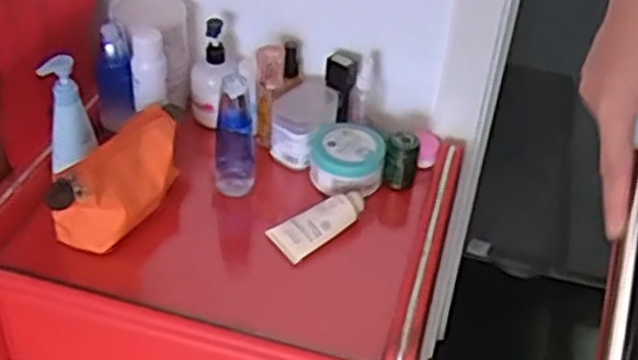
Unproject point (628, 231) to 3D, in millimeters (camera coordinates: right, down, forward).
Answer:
(199, 33, 501)

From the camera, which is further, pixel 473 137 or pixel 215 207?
pixel 215 207

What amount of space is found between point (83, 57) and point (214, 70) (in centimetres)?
19.4

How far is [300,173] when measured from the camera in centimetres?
108.6

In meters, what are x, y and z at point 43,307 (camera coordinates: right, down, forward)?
(-0.306, 0.142, 0.894)

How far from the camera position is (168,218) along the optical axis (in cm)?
99.9

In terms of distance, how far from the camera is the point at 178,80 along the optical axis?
1.087 m

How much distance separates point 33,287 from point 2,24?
12.78 inches

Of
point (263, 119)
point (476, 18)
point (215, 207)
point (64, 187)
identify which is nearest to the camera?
point (64, 187)

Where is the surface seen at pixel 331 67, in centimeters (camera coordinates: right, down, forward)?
(1.7, -14.9, 104.3)

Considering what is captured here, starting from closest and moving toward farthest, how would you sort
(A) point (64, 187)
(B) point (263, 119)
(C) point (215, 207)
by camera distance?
(A) point (64, 187)
(B) point (263, 119)
(C) point (215, 207)

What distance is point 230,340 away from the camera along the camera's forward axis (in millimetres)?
848

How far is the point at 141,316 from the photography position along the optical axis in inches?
34.24

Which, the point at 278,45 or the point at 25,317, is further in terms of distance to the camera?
the point at 278,45

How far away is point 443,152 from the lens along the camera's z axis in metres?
1.046

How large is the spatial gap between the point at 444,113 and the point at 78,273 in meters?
0.495

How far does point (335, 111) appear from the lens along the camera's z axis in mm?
1039

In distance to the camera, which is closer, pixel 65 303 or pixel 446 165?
pixel 65 303

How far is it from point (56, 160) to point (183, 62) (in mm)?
226

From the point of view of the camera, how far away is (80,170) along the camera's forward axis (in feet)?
2.867

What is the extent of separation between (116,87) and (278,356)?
1.356 feet

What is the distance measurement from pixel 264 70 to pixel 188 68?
0.145 metres

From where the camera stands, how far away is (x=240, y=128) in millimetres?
971
